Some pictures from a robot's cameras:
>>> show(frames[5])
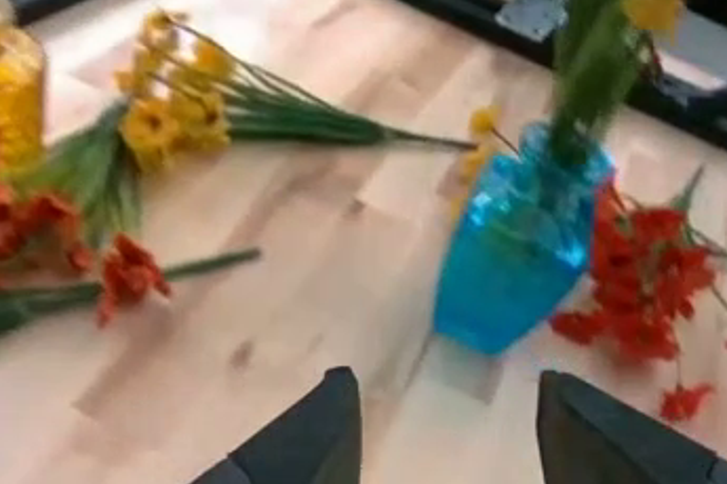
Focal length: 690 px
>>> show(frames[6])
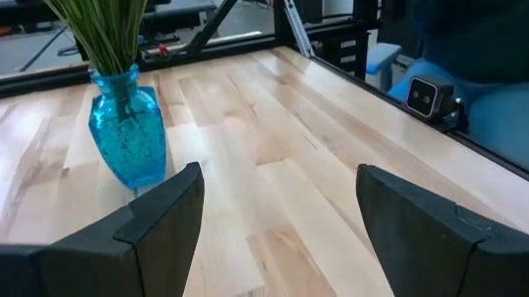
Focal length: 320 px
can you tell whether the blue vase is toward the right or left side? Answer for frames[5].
Right
